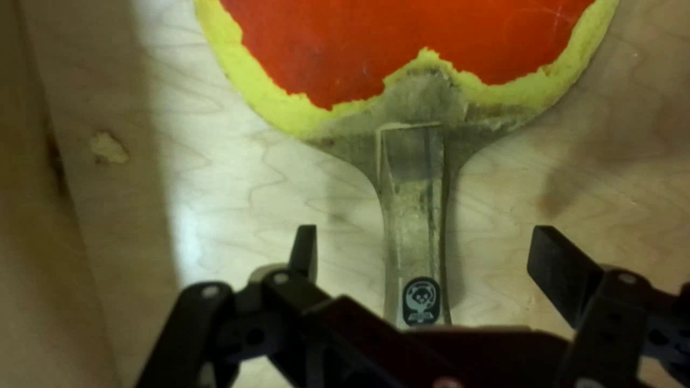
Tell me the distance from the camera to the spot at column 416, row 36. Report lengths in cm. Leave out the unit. 13.6
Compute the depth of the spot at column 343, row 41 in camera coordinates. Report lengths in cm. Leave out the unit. 13.4
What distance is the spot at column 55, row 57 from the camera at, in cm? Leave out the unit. 14.2
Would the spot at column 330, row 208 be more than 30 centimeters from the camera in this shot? no
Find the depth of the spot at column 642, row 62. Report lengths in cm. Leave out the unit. 15.2
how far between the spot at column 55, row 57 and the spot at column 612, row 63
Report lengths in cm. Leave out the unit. 20.6
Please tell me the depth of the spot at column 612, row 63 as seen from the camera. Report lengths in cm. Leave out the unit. 15.2
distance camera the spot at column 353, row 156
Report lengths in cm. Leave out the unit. 15.2
